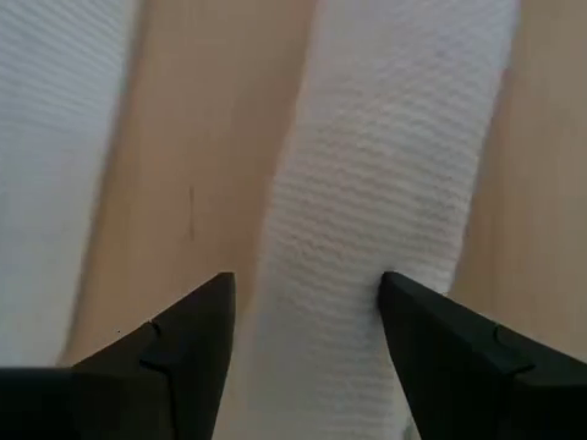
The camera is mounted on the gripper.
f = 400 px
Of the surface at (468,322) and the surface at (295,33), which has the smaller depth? Closer: the surface at (468,322)
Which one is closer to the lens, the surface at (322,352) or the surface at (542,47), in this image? The surface at (322,352) is closer to the camera.
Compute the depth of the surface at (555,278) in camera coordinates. Its depth is about 13.4 cm.
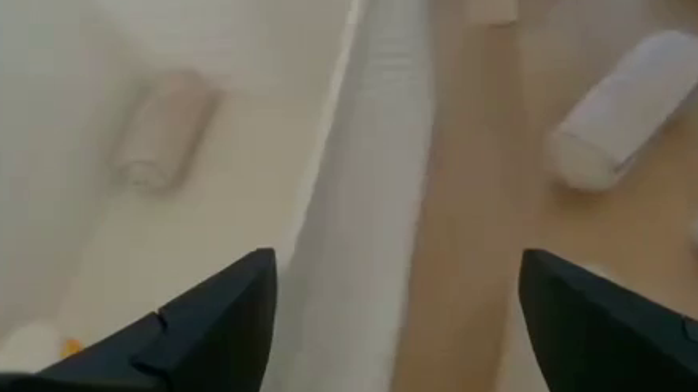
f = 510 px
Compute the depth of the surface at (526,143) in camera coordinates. Its depth is about 35.6 cm.
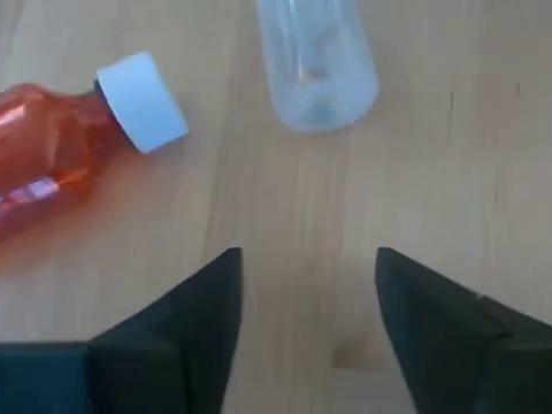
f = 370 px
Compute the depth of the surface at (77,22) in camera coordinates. Its depth is about 15.3 cm.
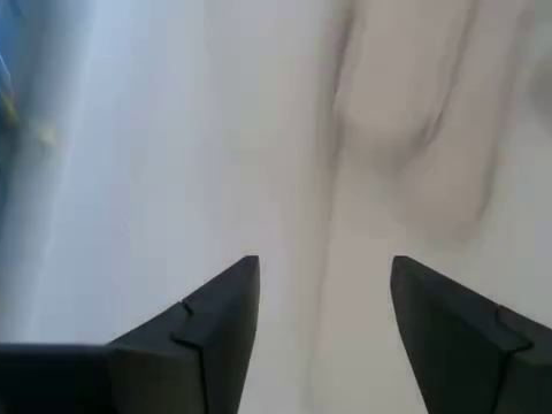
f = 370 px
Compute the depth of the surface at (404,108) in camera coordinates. Its depth is about 23.3 cm.
